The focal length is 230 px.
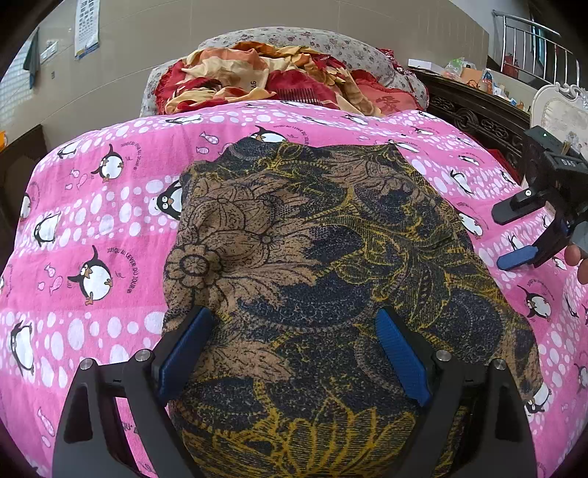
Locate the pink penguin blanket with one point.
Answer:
[92,228]

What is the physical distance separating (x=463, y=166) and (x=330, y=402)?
0.405 m

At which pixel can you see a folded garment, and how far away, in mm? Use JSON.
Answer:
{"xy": [312, 265], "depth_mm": 134}

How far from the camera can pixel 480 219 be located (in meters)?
0.219

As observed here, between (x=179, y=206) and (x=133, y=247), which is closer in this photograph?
(x=133, y=247)

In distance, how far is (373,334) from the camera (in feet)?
0.335

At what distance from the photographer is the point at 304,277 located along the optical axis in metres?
0.126

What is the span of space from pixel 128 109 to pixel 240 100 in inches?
41.52

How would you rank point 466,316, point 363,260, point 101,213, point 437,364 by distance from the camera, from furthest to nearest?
point 101,213 > point 363,260 > point 466,316 > point 437,364

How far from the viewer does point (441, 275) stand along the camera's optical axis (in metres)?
0.118

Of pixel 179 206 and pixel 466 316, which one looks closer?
pixel 466 316

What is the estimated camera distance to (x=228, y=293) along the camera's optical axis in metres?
0.119

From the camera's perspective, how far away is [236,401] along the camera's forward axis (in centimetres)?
7.2

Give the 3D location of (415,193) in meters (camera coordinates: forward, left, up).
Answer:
(0.158, -0.096, 0.042)

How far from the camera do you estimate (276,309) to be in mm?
111

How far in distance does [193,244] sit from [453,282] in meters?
0.160

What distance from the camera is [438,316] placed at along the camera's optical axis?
10.1cm

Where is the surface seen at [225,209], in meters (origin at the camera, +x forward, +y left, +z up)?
(0.146, 0.046, 0.025)

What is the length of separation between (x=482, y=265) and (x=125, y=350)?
24.6cm
